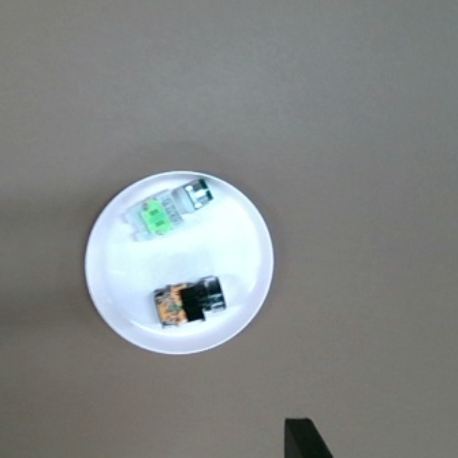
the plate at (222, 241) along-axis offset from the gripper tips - 373 mm
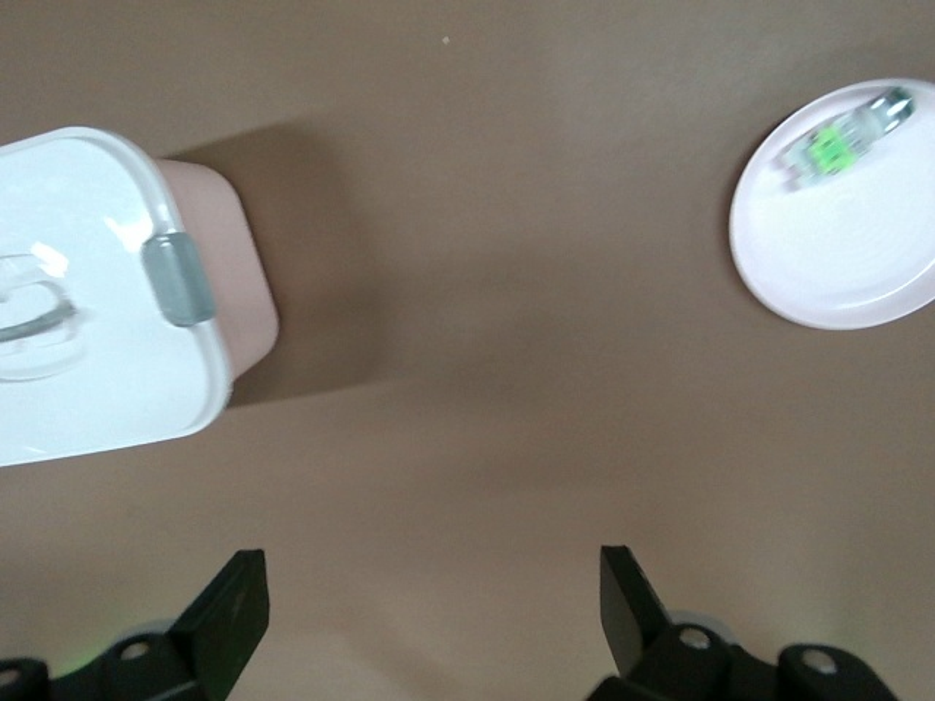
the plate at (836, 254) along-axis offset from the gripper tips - 302 mm
